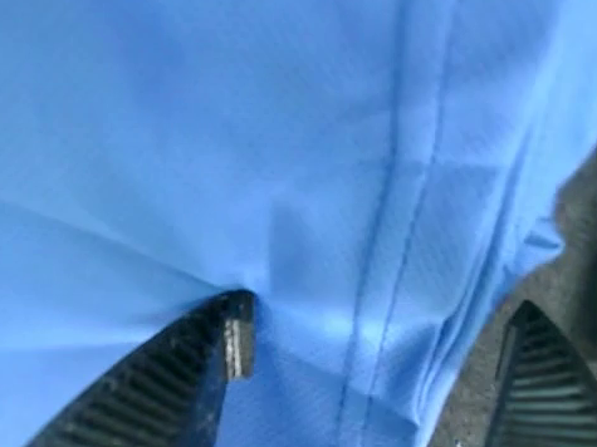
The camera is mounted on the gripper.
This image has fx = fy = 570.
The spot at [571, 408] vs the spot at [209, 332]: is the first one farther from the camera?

no

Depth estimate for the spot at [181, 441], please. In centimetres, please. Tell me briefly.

The spot at [181, 441] sits 8.9 cm from the camera.

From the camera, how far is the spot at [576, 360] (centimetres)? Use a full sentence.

The spot at [576, 360] has a depth from the camera of 9.9 cm.

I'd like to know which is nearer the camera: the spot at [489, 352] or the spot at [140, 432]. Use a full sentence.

Looking at the spot at [489, 352] and the spot at [140, 432], what sits nearer the lens is the spot at [140, 432].

